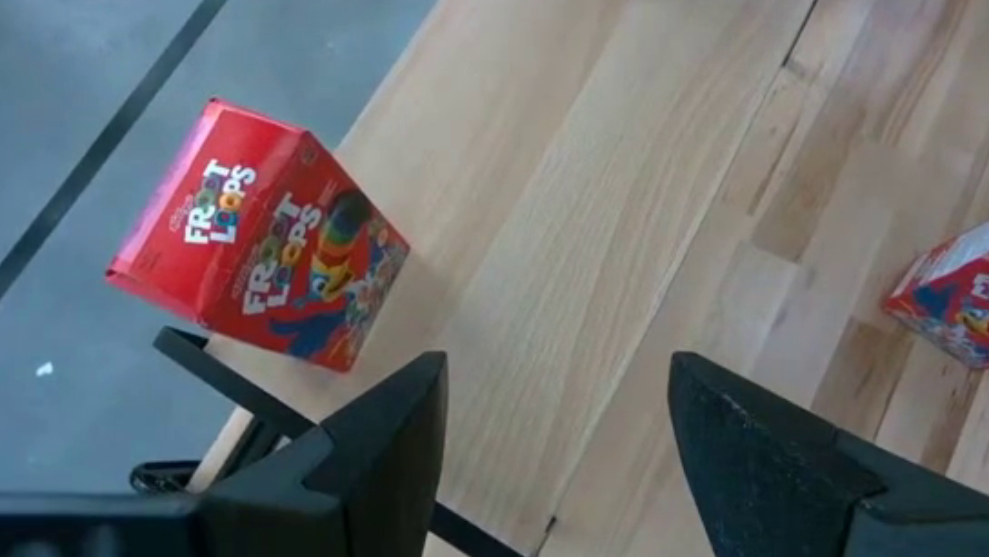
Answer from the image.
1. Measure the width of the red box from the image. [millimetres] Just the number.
72
